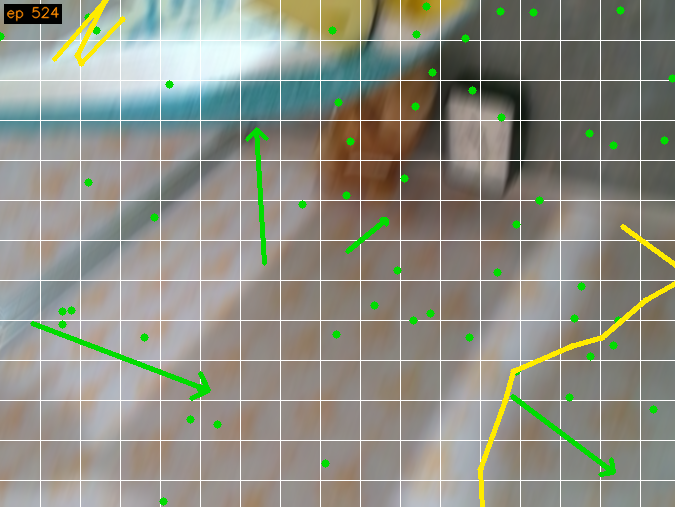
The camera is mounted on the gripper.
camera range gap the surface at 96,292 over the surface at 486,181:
0.119 m.
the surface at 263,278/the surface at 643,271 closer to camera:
The surface at 643,271.
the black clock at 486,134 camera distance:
0.695 m.
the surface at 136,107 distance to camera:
0.115 m.
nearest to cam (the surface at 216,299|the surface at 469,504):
The surface at 469,504.
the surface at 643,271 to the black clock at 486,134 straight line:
0.256 m.
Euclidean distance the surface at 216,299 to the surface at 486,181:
0.408 m.
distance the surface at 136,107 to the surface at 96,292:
0.818 m.
